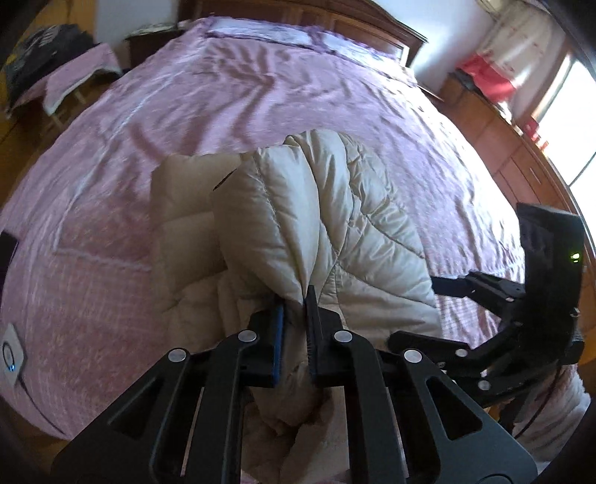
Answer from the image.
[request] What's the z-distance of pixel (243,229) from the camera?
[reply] 4.1 in
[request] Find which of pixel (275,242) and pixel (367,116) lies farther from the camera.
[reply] pixel (367,116)
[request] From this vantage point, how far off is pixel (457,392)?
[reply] 1.7 in
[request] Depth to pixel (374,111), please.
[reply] 23.3 in
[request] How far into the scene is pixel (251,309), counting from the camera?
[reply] 4.3 in
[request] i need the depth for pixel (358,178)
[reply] 6.3 in
